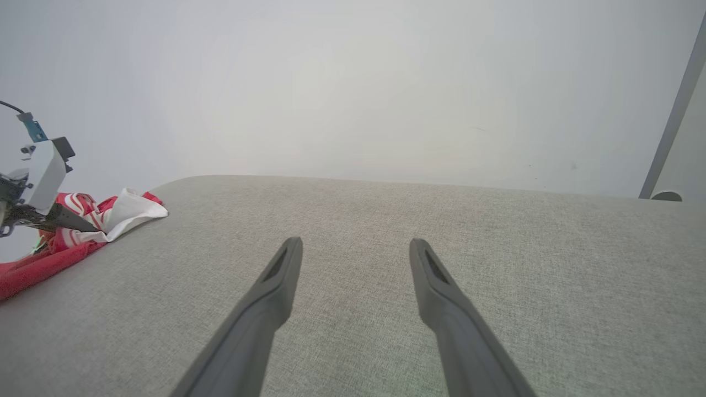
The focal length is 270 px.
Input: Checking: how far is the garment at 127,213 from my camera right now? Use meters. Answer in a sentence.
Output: The garment at 127,213 sits about 0.373m away.
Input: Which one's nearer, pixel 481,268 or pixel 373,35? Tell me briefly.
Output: Pixel 481,268, I think.
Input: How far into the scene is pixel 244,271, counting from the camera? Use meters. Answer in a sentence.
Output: I'd say 0.242m.
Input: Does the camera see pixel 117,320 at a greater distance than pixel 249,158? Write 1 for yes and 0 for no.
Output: 0
